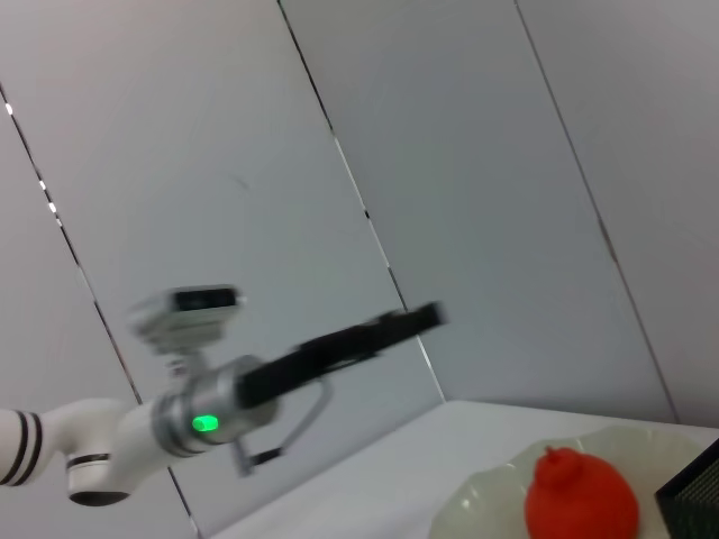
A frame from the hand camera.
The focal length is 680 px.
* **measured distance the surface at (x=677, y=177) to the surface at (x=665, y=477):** 0.256 meters
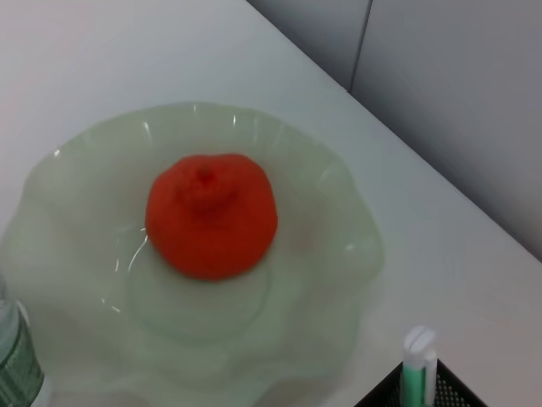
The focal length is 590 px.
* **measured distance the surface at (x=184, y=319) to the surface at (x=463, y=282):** 0.189 meters
